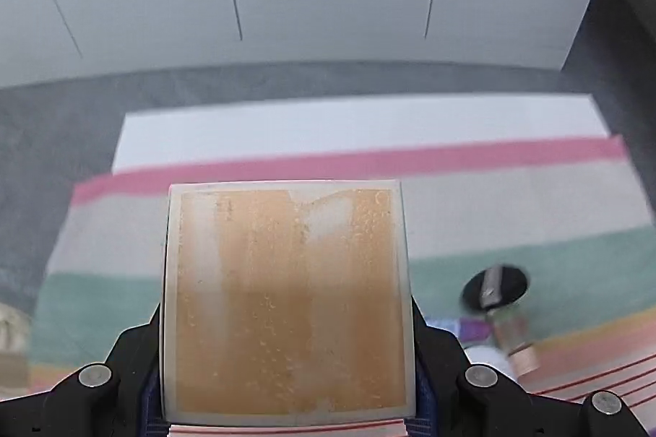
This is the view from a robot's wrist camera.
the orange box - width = 5.1cm.
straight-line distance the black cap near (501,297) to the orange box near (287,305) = 27.2cm.
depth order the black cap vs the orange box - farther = The black cap.
